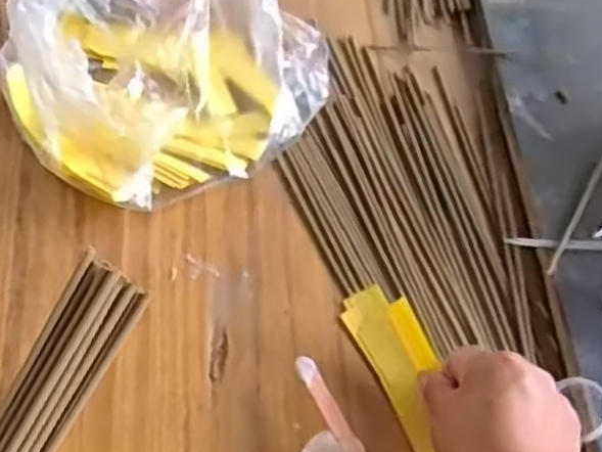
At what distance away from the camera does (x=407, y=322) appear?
49.3cm

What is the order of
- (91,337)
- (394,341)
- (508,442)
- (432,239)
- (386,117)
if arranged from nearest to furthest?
(91,337), (508,442), (394,341), (432,239), (386,117)

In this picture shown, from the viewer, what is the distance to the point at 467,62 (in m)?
0.667

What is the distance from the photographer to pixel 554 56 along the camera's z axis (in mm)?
667

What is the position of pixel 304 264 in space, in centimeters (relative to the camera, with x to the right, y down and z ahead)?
(0.1, 2.7, 54.1)

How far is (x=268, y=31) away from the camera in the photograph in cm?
59.4

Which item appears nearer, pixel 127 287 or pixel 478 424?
pixel 127 287

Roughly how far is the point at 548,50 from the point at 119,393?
1.394 feet

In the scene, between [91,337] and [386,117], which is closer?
[91,337]

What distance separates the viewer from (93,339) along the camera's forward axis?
24.5 centimetres

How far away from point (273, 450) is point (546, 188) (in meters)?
0.263

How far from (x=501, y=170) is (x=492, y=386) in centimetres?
22.9

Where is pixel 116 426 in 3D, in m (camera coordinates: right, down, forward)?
(-0.108, 0.118, 0.448)

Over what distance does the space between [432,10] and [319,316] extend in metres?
0.316

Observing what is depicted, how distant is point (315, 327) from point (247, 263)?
0.064 metres

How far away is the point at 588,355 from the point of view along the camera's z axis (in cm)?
50.1

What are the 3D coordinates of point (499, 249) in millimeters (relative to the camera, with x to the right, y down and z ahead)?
(129, 18, 561)

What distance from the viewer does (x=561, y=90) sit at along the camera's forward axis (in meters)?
0.652

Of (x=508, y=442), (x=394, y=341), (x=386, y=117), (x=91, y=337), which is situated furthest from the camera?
(x=386, y=117)

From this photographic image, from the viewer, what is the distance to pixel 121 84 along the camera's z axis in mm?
559

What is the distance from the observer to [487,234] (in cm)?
56.9

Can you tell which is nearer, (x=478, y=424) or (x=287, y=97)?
(x=478, y=424)

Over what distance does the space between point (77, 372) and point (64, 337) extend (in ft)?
0.039
